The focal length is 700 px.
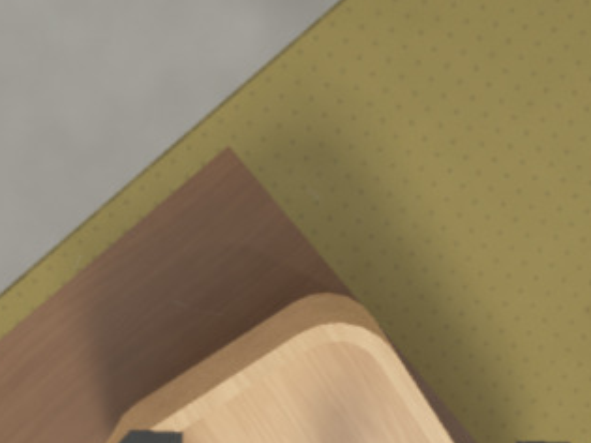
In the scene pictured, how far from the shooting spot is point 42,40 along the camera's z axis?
902 millimetres

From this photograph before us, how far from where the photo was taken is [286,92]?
30.0 centimetres

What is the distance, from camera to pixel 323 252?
30.6 cm

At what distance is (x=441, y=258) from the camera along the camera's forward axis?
12.11 inches

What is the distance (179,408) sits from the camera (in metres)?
0.254

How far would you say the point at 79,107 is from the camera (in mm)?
910

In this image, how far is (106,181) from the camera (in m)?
0.919

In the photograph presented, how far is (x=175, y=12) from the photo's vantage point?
0.903 metres

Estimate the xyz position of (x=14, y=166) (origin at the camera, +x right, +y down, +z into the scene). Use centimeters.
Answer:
(-36.3, -7.0, 91.4)

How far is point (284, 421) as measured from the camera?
30.9 cm
